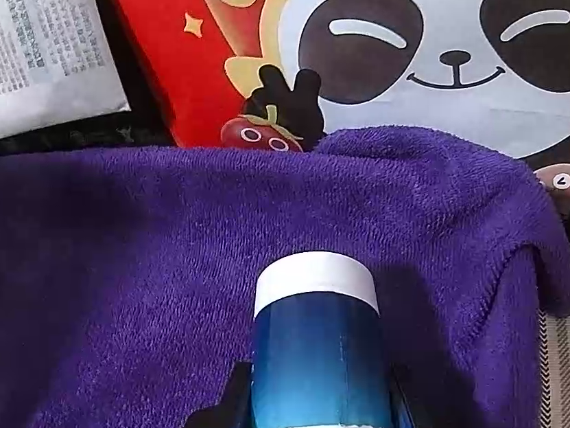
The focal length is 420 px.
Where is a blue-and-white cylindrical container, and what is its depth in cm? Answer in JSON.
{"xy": [318, 392], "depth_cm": 8.9}
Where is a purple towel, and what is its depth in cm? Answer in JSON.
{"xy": [204, 241], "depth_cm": 15.6}
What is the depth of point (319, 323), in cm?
10.0
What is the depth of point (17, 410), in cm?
13.0
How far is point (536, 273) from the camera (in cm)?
11.2
